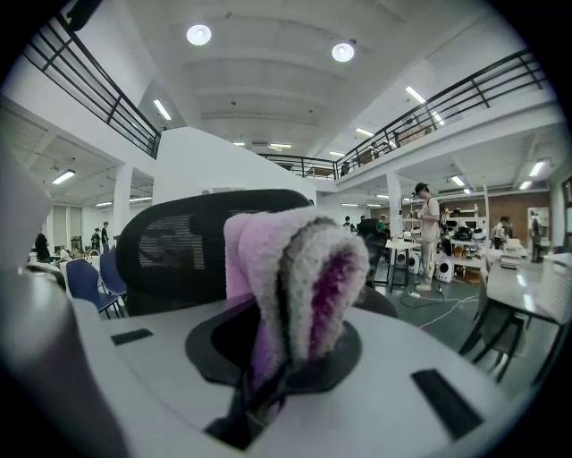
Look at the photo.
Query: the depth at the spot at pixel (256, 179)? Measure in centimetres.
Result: Approximately 284 centimetres
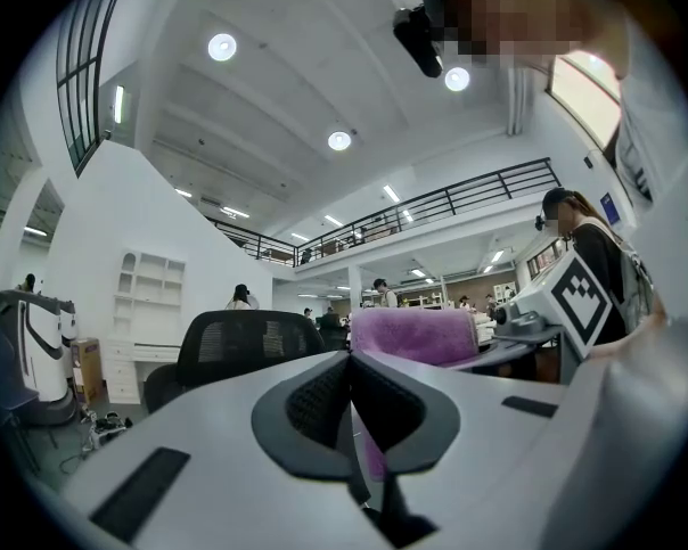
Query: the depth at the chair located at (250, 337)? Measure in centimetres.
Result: Approximately 36 centimetres
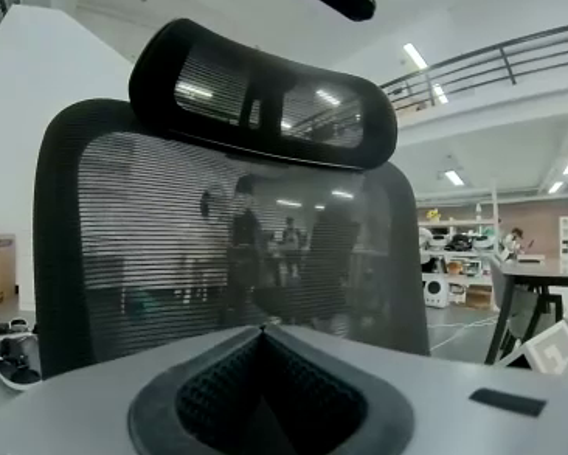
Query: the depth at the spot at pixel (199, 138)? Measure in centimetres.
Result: Approximately 24 centimetres
